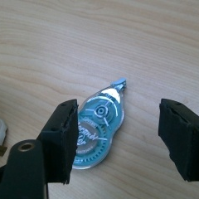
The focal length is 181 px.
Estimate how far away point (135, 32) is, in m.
0.210
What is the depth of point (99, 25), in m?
0.222
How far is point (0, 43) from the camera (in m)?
0.233
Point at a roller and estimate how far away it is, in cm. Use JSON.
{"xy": [100, 124], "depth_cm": 16.4}
